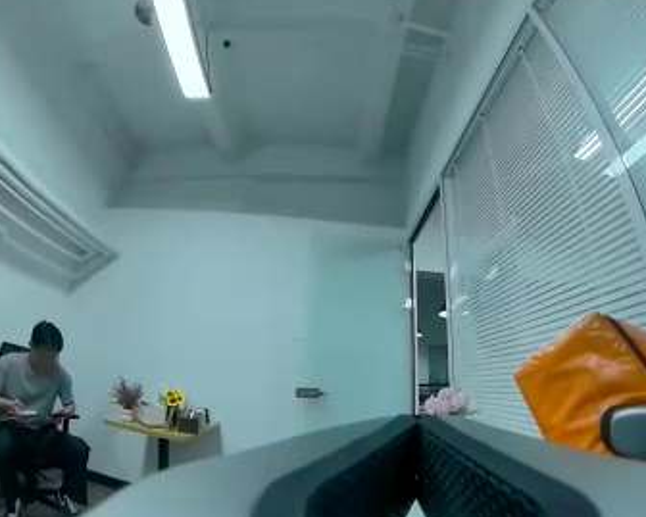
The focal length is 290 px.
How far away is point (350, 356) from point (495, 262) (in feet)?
4.946

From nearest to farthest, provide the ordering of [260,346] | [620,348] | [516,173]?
[620,348] < [516,173] < [260,346]

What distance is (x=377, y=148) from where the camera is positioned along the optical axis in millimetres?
3032

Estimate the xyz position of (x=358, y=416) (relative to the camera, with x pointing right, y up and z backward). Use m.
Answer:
(0.218, -1.195, -2.028)

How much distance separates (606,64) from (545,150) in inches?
13.16

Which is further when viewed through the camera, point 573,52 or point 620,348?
point 573,52

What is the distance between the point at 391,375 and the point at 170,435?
1.565 m

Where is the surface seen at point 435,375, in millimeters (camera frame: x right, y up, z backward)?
(948, -1046, -2288)

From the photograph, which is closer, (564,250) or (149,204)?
(564,250)

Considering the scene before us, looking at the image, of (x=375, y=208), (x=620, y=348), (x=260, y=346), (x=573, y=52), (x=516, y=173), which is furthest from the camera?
(x=375, y=208)

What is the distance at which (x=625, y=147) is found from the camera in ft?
1.275

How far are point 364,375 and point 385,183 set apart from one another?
76.90 inches

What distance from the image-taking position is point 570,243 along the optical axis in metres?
0.585

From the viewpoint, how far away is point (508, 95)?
3.255 ft

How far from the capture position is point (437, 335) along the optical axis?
2524 mm

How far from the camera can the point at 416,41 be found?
196.5cm

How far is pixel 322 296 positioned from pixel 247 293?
0.634 metres

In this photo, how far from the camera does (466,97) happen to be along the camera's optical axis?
4.616ft

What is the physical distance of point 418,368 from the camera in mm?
2119

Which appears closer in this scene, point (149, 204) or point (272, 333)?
point (272, 333)

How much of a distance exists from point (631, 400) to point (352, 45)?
2733mm

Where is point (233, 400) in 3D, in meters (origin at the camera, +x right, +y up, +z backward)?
(-0.739, -1.078, -2.181)

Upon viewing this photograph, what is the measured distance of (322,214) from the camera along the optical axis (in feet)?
9.319
